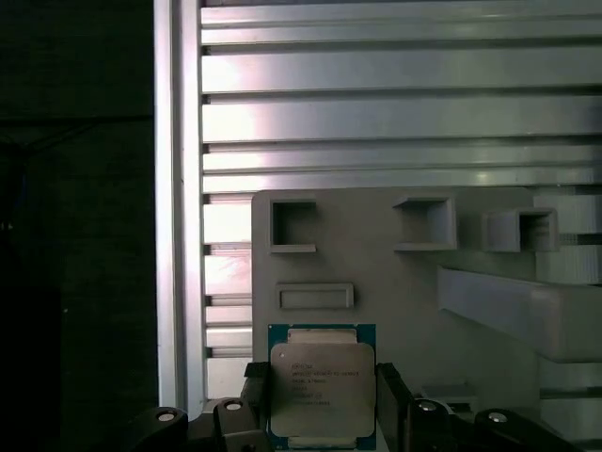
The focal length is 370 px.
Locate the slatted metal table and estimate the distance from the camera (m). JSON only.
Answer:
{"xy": [376, 123], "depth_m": 0.296}

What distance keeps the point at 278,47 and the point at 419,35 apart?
0.11m

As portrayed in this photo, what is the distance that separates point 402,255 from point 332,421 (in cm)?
16.1

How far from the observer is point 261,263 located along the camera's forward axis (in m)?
0.29

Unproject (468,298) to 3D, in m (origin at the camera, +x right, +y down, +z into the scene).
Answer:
(0.108, 0.043, 0.237)

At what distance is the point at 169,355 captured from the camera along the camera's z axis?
289 millimetres

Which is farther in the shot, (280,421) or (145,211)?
(145,211)

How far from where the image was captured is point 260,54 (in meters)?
0.30

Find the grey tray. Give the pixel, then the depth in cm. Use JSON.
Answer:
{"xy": [376, 283], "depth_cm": 28.4}

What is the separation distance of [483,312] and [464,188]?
109mm

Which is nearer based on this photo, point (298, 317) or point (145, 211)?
point (298, 317)

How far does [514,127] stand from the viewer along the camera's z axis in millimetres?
295

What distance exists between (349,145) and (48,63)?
127.9 cm

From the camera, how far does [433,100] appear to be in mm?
296

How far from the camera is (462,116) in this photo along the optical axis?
0.30m

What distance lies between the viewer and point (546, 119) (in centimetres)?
29.5

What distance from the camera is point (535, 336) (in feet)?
0.51

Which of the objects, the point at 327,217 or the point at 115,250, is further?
the point at 115,250

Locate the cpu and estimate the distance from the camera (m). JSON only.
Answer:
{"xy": [322, 390], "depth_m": 0.150}

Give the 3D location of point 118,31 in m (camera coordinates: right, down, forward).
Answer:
(-0.568, -0.622, 1.159)
